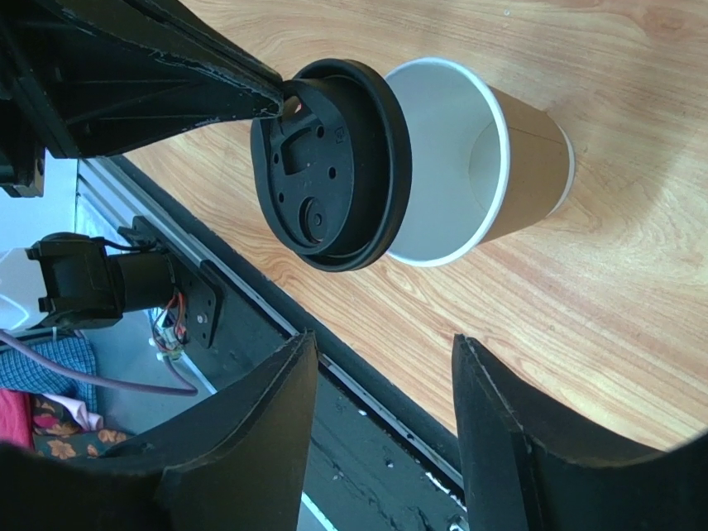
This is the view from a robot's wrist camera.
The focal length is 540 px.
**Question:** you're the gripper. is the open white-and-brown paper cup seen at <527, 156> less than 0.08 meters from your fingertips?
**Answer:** no

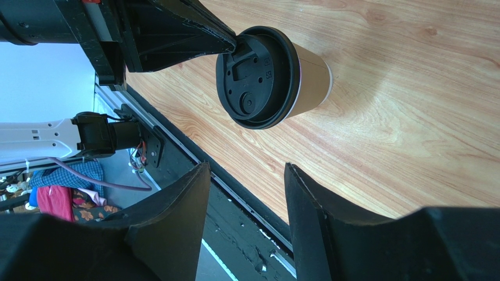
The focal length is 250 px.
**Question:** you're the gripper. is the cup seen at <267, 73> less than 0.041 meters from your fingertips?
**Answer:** no

